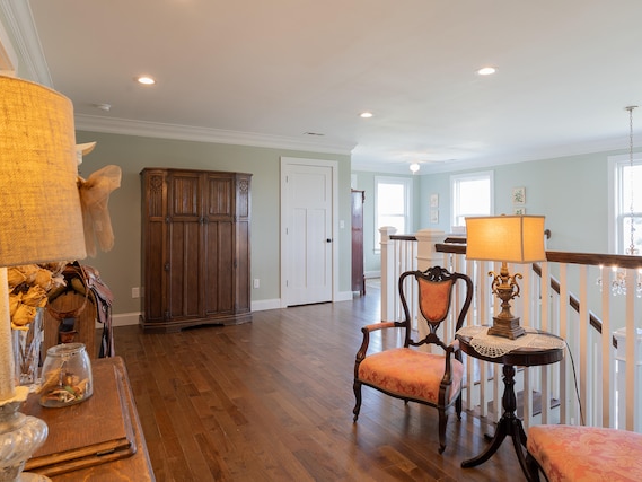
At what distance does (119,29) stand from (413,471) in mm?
3221

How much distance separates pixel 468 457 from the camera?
2.23 meters

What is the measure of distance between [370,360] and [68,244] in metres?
2.24

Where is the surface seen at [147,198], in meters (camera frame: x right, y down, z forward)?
(-2.01, -0.50, 4.70)

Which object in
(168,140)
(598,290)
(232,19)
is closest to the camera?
(232,19)

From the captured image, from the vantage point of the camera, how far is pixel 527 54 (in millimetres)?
3093

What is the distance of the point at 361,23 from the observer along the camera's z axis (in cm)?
262

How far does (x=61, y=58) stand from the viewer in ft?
10.3

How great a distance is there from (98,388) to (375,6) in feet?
7.90

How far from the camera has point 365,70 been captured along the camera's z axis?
135 inches

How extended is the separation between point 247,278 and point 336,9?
354cm

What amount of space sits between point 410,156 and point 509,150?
1733 millimetres

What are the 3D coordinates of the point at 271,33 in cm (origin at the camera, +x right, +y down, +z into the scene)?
(-34, -141, 277)

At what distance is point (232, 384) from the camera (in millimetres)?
3224

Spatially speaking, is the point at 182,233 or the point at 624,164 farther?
the point at 624,164

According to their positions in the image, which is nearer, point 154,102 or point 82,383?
point 82,383

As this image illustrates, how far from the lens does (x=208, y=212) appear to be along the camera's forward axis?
4975 millimetres

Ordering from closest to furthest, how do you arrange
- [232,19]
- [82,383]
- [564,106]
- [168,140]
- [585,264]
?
1. [82,383]
2. [585,264]
3. [232,19]
4. [564,106]
5. [168,140]

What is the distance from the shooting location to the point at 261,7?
95.9 inches

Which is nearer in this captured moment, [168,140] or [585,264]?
[585,264]

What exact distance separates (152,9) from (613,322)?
7016mm

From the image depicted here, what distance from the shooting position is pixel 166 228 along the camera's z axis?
188 inches

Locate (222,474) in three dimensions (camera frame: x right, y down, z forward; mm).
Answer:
(-500, 1188, 2071)
